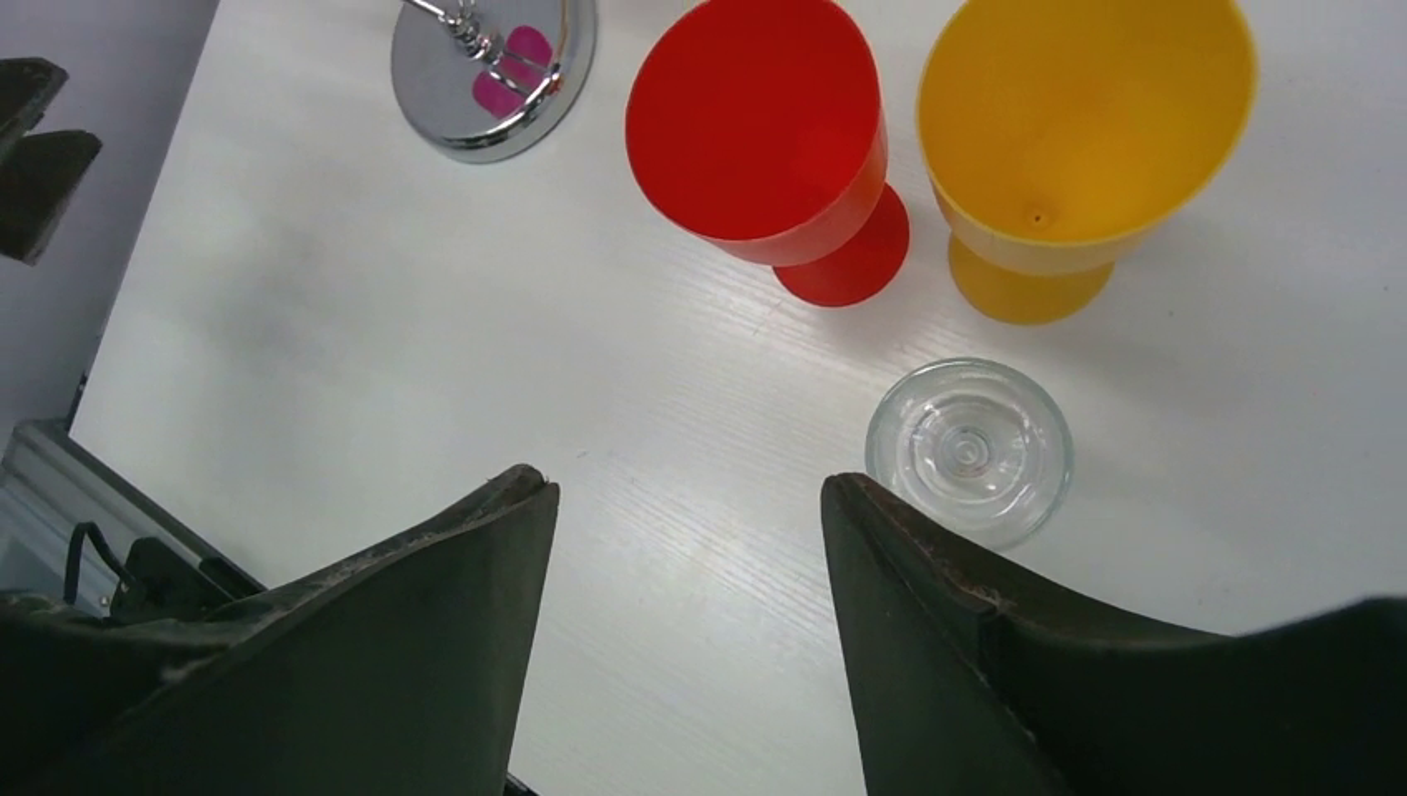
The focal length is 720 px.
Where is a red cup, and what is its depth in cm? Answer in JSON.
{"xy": [754, 111], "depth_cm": 26.7}
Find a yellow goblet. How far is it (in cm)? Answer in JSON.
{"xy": [1087, 95], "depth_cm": 24.0}
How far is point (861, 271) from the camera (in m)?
0.370
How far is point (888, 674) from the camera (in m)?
0.102
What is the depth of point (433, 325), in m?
0.470
